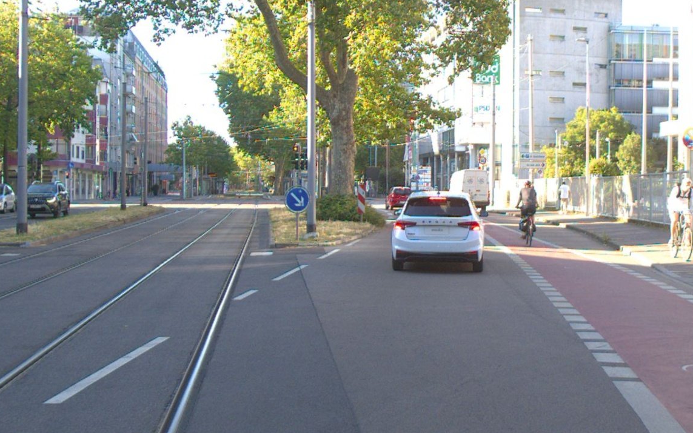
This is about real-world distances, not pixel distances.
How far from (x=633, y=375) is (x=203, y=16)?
33456mm

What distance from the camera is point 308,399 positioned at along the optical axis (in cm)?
716

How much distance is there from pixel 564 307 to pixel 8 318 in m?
6.93

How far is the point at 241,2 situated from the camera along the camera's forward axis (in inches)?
1722

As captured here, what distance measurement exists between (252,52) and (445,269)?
3991cm

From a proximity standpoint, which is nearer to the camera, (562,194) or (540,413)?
(540,413)

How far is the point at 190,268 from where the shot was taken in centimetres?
1883

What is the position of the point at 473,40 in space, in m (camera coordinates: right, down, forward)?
(4.10, -5.43, 31.41)

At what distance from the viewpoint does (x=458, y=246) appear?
17306 mm

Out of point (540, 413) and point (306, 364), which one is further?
point (306, 364)

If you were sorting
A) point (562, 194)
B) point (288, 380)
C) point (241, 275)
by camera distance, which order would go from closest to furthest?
point (288, 380) → point (241, 275) → point (562, 194)

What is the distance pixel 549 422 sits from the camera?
6496 mm

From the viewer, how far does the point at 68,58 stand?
6089cm

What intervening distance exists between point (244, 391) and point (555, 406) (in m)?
2.33

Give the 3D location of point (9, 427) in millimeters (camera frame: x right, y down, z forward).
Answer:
(-2153, 1288, 6442)

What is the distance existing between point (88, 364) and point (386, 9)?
21.9m

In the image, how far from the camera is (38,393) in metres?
7.41

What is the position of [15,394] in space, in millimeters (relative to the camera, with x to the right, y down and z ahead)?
(-2463, 1265, 7489)

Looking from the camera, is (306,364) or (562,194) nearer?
(306,364)

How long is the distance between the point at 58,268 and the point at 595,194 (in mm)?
36005

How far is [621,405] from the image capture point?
704 centimetres

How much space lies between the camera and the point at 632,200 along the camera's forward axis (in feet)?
135

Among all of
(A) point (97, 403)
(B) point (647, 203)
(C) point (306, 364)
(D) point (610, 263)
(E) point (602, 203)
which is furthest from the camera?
(E) point (602, 203)
